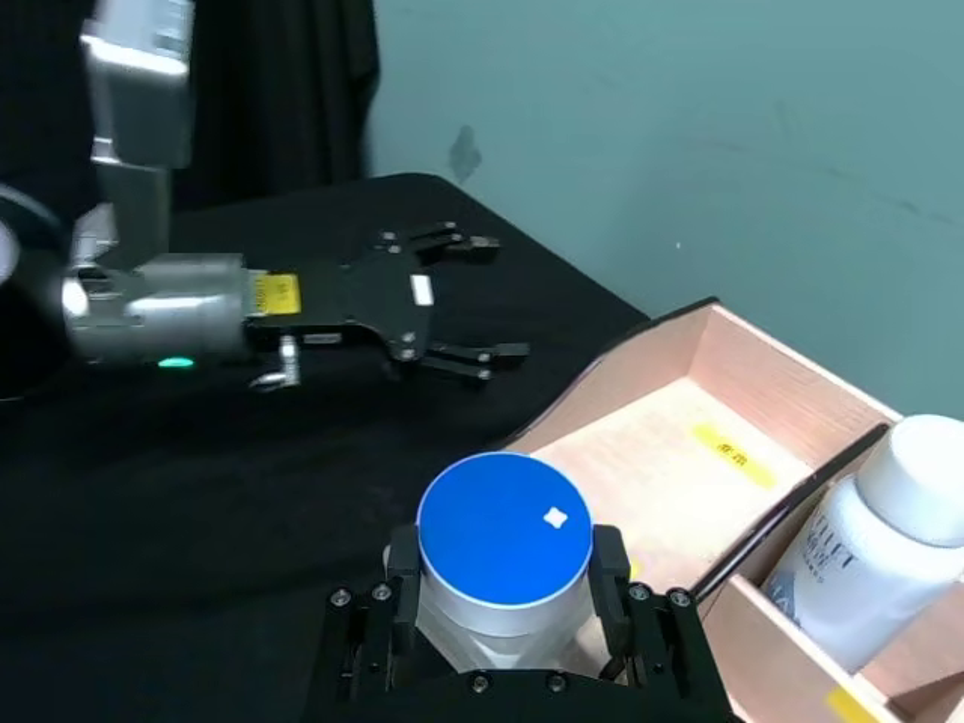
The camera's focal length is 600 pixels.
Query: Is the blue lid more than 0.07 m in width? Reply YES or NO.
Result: NO.
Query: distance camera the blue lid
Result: About 0.154 m from the camera.
